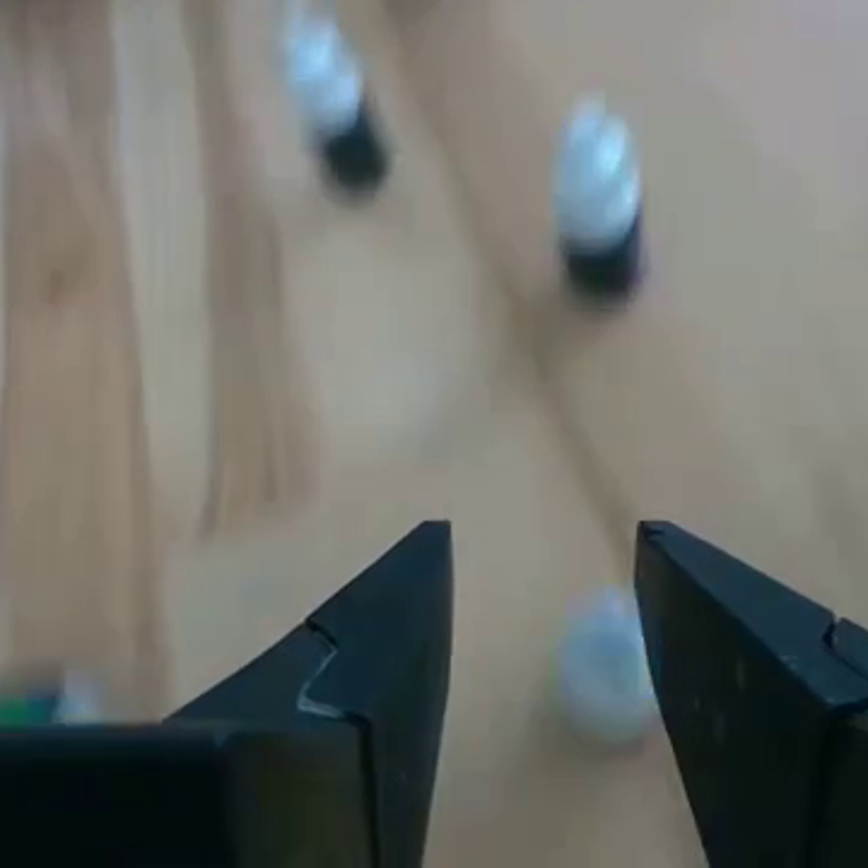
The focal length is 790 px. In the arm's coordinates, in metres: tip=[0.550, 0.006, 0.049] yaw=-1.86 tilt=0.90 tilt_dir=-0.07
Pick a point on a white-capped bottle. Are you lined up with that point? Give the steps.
White-capped bottle: pixel (599, 669)
Going straight down, the gripper lands at: (606, 651)
Offset right in the image ≈ -0.001 m
Offset up in the image ≈ -0.003 m
Image right, in the arm's axes = (cos(yaw), sin(yaw)) = (cos(-1.86), sin(-1.86)) = (-0.285, -0.958)
Image up, in the arm's axes = (-sin(yaw), cos(yaw)) = (0.958, -0.285)
Move = offset right × image right + offset up × image up = -0.001 × (-0.285, -0.958) + (-0.003) × (0.958, -0.285) = (-0.003, 0.002) m
Target = tip + move = (0.550, 0.006) + (-0.003, 0.002) = (0.547, 0.008) m
Length of the move = √((-0.003)² + 0.002²) = 0.004 m
Lined up (within 0.02 m)? 0.004 < 0.02, so yes
